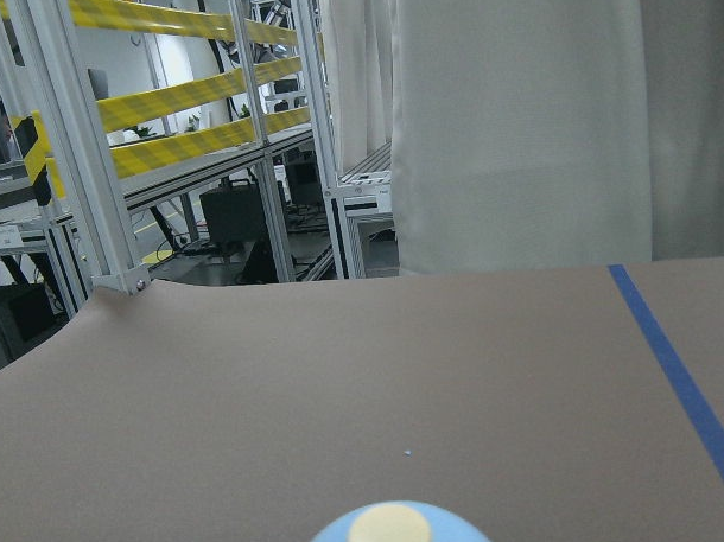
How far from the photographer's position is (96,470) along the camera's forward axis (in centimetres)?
26.2

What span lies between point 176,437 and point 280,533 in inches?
3.87

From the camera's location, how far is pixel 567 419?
9.54 inches

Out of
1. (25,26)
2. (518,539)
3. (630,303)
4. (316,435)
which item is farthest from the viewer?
(25,26)

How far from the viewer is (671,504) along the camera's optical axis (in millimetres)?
188

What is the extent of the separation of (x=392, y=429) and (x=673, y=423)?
4.69 inches

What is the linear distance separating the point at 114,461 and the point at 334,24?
3.490 ft

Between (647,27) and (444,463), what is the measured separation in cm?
84.4

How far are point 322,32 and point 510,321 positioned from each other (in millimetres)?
983

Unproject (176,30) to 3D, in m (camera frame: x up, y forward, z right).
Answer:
(0.759, 1.737, -0.585)

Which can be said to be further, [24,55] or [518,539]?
[24,55]

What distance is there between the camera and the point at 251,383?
319 mm

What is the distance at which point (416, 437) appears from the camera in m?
0.248

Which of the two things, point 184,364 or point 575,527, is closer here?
point 575,527

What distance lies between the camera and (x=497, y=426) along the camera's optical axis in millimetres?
245

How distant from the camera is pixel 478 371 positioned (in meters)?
0.292

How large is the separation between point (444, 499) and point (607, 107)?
2.644 ft

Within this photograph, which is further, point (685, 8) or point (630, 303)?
point (685, 8)

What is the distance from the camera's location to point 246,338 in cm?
38.0

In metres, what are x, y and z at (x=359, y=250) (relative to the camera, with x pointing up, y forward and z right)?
(0.040, 1.091, -0.006)

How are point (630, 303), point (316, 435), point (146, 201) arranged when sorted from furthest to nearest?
point (146, 201)
point (630, 303)
point (316, 435)

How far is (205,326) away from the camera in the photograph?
0.410 metres

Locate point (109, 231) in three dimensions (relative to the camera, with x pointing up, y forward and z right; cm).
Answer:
(3.2, 45.6, -20.8)
